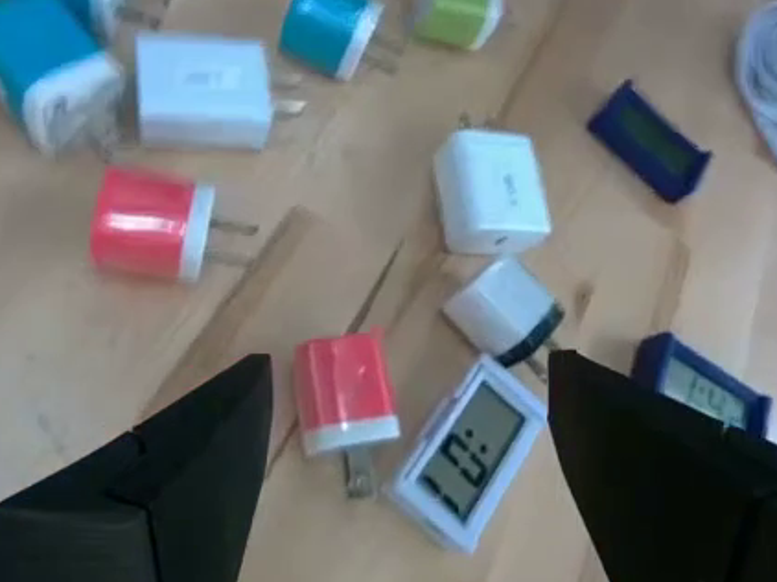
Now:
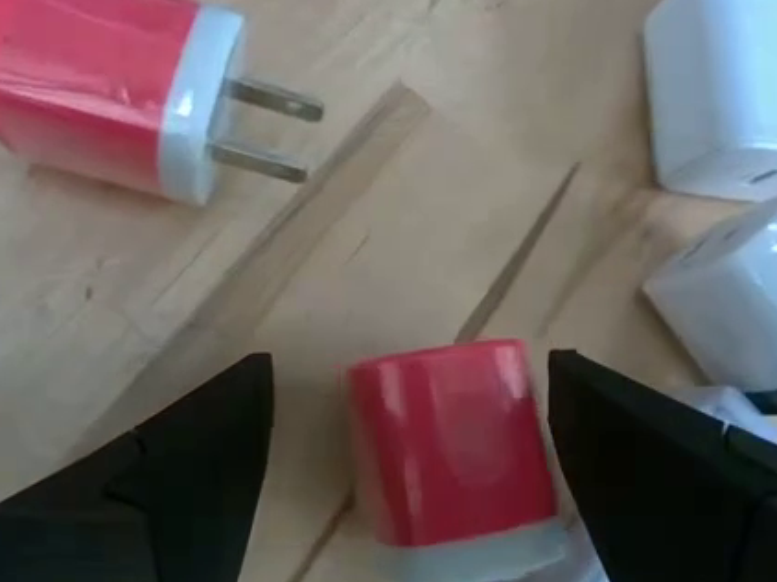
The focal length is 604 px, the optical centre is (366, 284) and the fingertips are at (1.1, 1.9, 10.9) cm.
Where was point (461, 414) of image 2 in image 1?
[347, 365]
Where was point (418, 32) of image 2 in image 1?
[304, 175]
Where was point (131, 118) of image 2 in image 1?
[168, 243]
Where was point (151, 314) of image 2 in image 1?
[172, 343]
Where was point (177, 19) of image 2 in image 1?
[186, 193]
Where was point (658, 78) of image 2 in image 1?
[441, 191]
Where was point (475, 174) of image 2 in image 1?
[344, 252]
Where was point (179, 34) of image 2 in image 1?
[188, 200]
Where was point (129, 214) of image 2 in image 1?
[154, 293]
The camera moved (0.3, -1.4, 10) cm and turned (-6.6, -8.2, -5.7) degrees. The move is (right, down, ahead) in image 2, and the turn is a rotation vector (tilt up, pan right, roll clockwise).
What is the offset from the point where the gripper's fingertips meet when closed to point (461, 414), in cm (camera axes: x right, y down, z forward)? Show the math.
Same point in image 1: (347, 365)
Lens distortion: small
Corrected for the turn = (347, 365) rotated by (6.6, 8.2, 5.7) degrees = (429, 297)
Disparity in y = 297 − 414 = -117 px
Pixels from centre = 297 − 284 = 13 px
Depth = (focal length × move down − pixels from centre × move ahead) ÷ disparity = (604 × (-1.4) − 13 × 10) ÷ (-117) = (-845.6 − 130) ÷ (-117) = -975.6 ÷ (-117) = 8.3 cm
Right of the camera = (x − centre x) × depth ÷ focal length = (461 − 366) × 8.3 ÷ 604 = 1.3 cm
Down from the camera = (y − centre y) × depth ÷ focal length = (414 − 284) × 8.3 ÷ 604 = 1.8 cm
Offset = (right, down, depth) − fingertips = (1.3, 1.8, 8.3) − (1.1, 1.9, 10.9) = (0.2, -0.1, -2.6) cm
Between the fingers? yes
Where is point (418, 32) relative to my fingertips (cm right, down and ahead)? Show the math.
Same point in image 1: (304, 175)
Lens distortion: small
Corrected for the turn = (304, 175) rotated by (6.6, 8.2, 5.7) degrees = (405, 100)
Disparity in y = 100 − 32 = 68 px
Pixels from centre = 100 − 284 = -184 px
Depth = (focal length × move down − pixels from centre × move ahead) ÷ disparity = (604 × (-1.4) − (-184) × 10) ÷ 68 = (-845.6 − (-1840)) ÷ 68 = 994.4 ÷ 68 = 14.6 cm
Right of the camera = (x − centre x) × depth ÷ focal length = (418 − 366) × 14.6 ÷ 604 = 1.3 cm
Down from the camera = (y − centre y) × depth ÷ focal length = (32 − 284) × 14.6 ÷ 604 = -6.1 cm
Offset = (right, down, depth) − fingertips = (1.3, -6.1, 14.6) − (1.1, 1.9, 10.9) = (0.2, -8.0, 3.7) cm
Between the fingers? no
